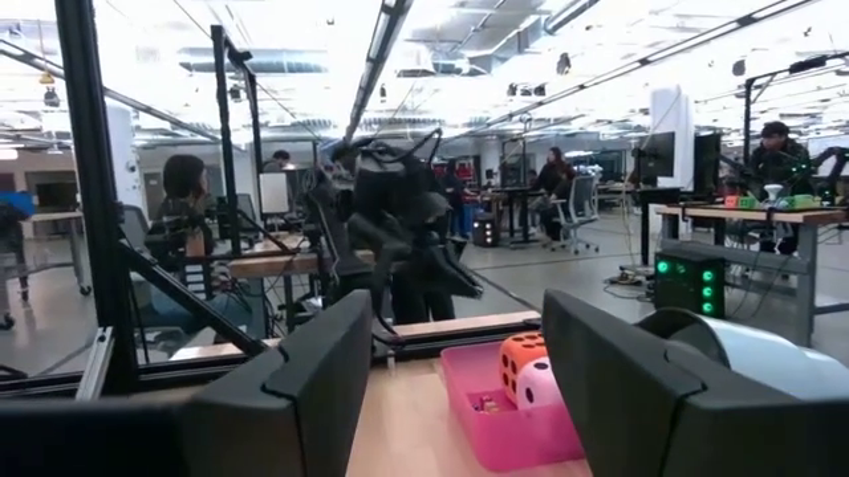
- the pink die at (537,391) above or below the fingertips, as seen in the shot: below
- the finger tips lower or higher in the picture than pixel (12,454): higher
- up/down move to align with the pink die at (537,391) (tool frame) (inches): 10.4 down
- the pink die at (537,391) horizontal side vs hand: right
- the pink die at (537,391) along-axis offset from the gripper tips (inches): 10.9
